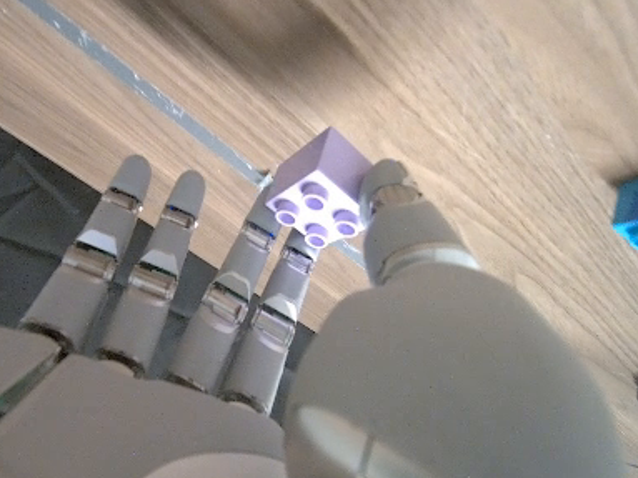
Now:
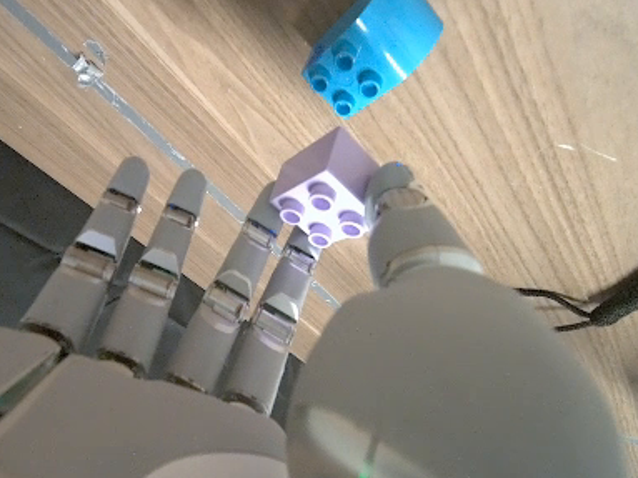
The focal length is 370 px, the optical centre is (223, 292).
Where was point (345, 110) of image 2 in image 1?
out of view
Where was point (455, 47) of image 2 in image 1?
out of view
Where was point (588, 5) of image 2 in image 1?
out of view
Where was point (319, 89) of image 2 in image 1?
out of view
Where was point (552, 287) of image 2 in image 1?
out of view
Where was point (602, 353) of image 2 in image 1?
out of view
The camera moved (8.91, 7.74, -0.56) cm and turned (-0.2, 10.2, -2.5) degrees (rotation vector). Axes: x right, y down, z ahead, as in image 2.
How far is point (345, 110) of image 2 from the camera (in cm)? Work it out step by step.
Match in image 1: out of view, so can't triangulate
Depth: about 18.0 cm
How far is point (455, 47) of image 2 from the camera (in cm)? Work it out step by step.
Match in image 1: out of view, so can't triangulate
Depth: about 15.6 cm
